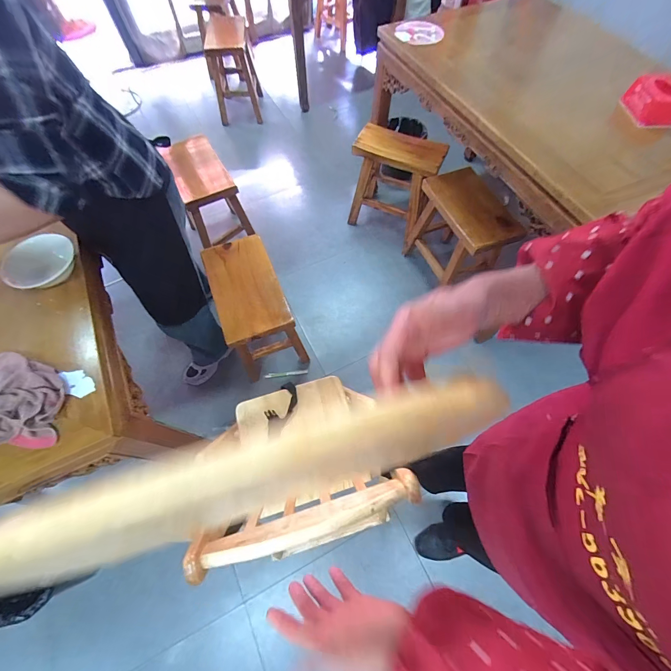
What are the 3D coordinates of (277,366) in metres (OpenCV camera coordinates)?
(-0.258, 0.138, 1.382)

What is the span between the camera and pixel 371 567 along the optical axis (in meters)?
1.09

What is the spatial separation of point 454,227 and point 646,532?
3.899 feet

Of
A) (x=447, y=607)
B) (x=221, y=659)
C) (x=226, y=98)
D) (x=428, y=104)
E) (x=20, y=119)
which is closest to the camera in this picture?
(x=447, y=607)

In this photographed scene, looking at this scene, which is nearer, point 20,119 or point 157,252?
point 20,119

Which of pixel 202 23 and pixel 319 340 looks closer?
pixel 319 340

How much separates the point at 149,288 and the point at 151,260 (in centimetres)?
10.3

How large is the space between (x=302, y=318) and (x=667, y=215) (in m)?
1.33

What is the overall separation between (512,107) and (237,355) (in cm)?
133.7

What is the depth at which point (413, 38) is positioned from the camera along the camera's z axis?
1.23 metres

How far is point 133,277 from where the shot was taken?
2.983 feet

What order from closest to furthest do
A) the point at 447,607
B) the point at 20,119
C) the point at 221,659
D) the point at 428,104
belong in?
1. the point at 447,607
2. the point at 20,119
3. the point at 221,659
4. the point at 428,104

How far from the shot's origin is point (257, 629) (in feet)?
3.29

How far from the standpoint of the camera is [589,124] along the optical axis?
1.10 meters

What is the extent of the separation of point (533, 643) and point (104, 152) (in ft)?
3.10

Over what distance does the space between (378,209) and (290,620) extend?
1662 mm

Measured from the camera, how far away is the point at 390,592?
103.4 cm

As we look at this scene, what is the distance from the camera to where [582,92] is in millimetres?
1052

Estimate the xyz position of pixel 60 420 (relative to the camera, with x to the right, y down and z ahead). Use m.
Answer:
(-0.509, 0.158, 0.579)

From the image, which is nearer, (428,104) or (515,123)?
(515,123)

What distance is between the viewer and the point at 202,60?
81.77 inches

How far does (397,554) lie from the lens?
110.4cm

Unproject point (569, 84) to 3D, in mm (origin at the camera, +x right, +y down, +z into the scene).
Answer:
(770, -827, 1029)
